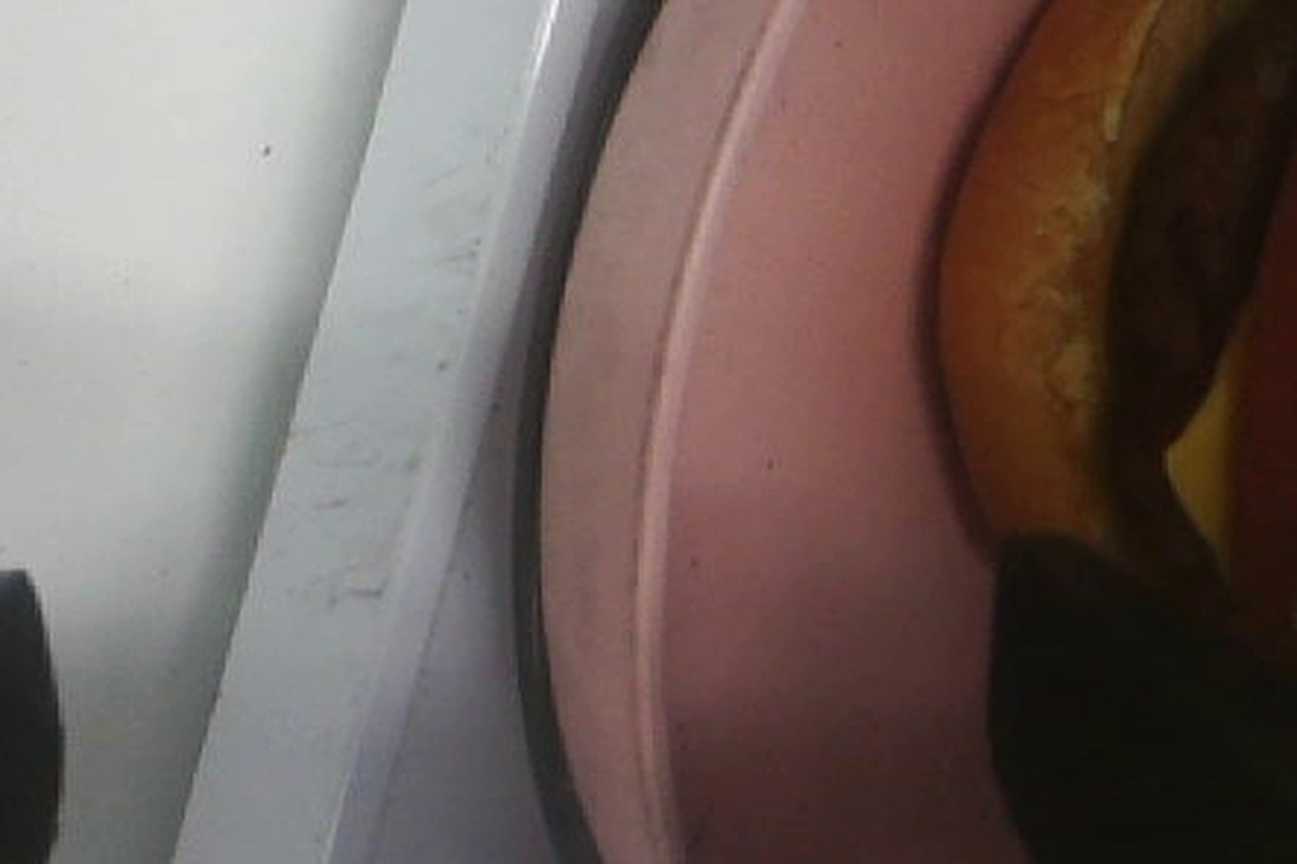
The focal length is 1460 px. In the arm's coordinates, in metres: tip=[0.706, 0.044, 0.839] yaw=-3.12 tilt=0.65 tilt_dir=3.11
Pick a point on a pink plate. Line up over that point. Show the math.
Pink plate: pixel (768, 584)
Where the gripper would land: (76, 313)
Offset right in the picture ≈ 0.069 m
Offset up in the picture ≈ -0.039 m
Picture right, in the arm's axes = (cos(yaw), sin(yaw)) = (cos(-3.12), sin(-3.12)) = (-1.000, -0.022)
Picture up, in the arm's axes = (-sin(yaw), cos(yaw)) = (0.022, -1.000)
Move = offset right · picture right + offset up · picture up = 0.069 · (-1.000, -0.022) + (-0.039) · (0.022, -1.000) = (-0.070, 0.037) m
Target = tip + move = (0.706, 0.044) + (-0.070, 0.037) = (0.636, 0.081) m
Distance to move = √((-0.070)² + 0.037²) = 0.079 m
Lined up already (within 0.02 m)? 0.079 ≥ 0.02, so no
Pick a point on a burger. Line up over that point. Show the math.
Burger: pixel (1190, 285)
Where the gripper would land: (76, 313)
Offset right in the picture ≈ 0.103 m
Offset up in the picture ≈ 0.007 m
Picture right, in the arm's axes = (cos(yaw), sin(yaw)) = (cos(-3.12), sin(-3.12)) = (-1.000, -0.022)
Picture up, in the arm's axes = (-sin(yaw), cos(yaw)) = (0.022, -1.000)
Move = offset right · picture right + offset up · picture up = 0.103 · (-1.000, -0.022) + 0.007 · (0.022, -1.000) = (-0.103, -0.009) m
Target = tip + move = (0.706, 0.044) + (-0.103, -0.009) = (0.603, 0.035) m
Distance to move = √((-0.103)² + (-0.009)²) = 0.103 m
Lined up already (within 0.02 m)? 0.103 ≥ 0.02, so no
